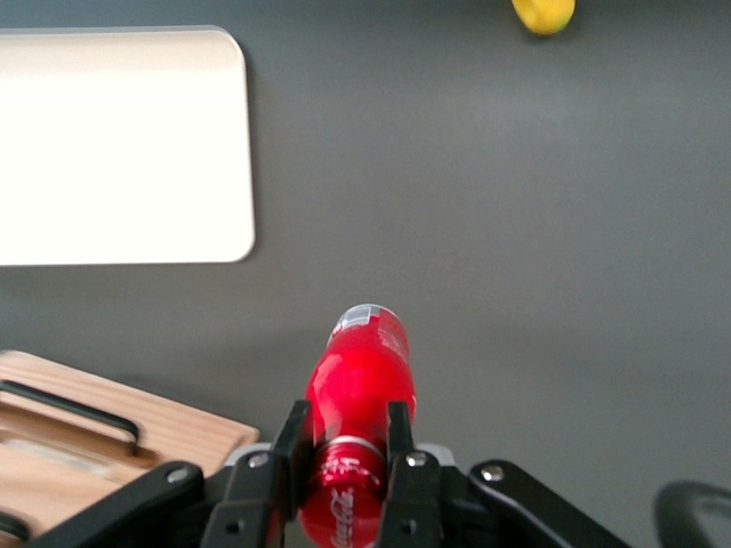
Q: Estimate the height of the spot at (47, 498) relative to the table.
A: ~204 mm
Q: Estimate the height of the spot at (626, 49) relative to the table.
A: ~0 mm
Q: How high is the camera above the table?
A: ~536 mm
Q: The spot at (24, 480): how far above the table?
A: ~193 mm
